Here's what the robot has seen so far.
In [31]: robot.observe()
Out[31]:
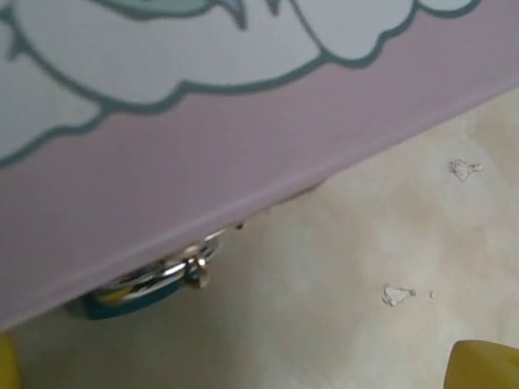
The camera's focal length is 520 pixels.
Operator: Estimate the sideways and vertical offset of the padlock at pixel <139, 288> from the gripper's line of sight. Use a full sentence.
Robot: The sideways and vertical offset from the gripper's axis to the padlock at pixel <139, 288> is 0.8 inches to the left and 0.1 inches up.
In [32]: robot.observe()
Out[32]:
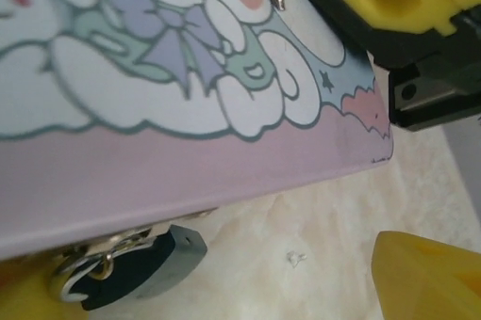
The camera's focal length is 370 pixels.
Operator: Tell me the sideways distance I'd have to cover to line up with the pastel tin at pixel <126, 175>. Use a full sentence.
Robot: The lateral move that lines the hand up with the pastel tin at pixel <126, 175> is 0.5 inches to the left.
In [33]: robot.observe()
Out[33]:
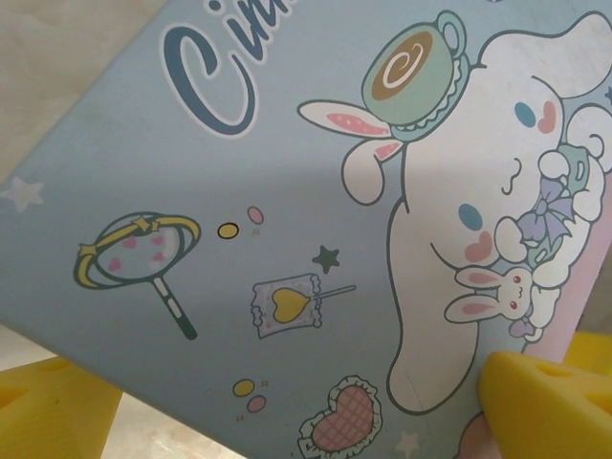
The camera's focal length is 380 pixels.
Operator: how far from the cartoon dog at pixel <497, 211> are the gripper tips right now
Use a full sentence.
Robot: Right now, the cartoon dog at pixel <497, 211> is 2.5 inches from the gripper tips.
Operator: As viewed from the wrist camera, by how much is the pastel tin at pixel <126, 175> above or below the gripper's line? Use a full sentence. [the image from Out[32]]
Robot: In the tool frame, the up-or-down offset from the tool line to the pastel tin at pixel <126, 175> is 1.9 inches up.
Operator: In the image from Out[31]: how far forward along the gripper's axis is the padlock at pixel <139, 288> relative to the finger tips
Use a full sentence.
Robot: Along the gripper's pointing direction, the padlock at pixel <139, 288> lies ahead of the fingertips by 0.7 inches.
